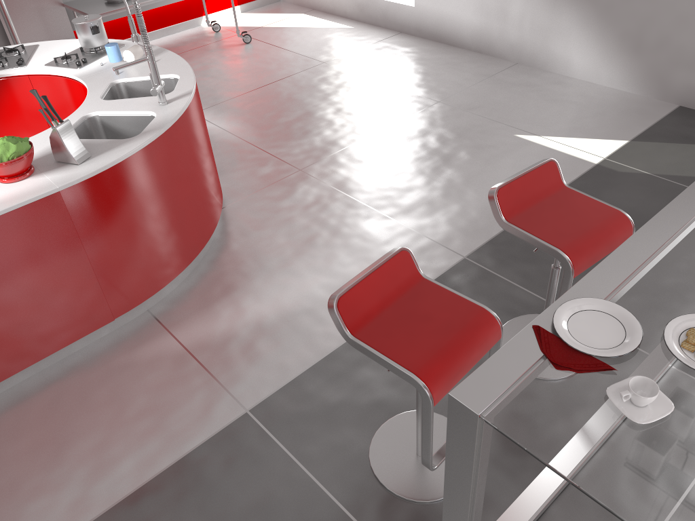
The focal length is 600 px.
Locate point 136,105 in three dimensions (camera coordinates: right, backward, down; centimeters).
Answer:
(-113, -323, -83)

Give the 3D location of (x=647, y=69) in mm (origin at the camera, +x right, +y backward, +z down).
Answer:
(2368, -4756, -1510)

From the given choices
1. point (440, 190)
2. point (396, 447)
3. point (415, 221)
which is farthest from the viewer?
point (440, 190)

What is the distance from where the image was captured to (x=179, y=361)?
9.63 feet

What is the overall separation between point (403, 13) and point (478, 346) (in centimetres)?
532

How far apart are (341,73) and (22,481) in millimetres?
4413

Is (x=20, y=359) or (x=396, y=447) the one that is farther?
(x=20, y=359)

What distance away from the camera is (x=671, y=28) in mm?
4481

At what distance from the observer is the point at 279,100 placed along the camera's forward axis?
5.34 m

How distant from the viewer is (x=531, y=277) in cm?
323

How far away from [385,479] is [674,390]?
4.15 ft

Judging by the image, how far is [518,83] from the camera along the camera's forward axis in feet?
17.2

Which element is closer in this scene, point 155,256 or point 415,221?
point 155,256

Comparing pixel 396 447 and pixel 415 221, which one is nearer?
pixel 396 447

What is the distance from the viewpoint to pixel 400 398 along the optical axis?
266 cm

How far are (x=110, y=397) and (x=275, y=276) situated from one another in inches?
42.1

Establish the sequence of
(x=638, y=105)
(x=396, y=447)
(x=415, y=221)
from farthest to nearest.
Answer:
(x=638, y=105) > (x=415, y=221) > (x=396, y=447)

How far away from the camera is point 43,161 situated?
2.78m

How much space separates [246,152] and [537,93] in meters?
2.48

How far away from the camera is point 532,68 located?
18.0 feet

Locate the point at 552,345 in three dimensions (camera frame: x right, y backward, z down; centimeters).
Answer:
(51, -151, 21)

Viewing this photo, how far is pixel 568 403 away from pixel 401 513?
3.64 ft

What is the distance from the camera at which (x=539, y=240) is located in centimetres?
228
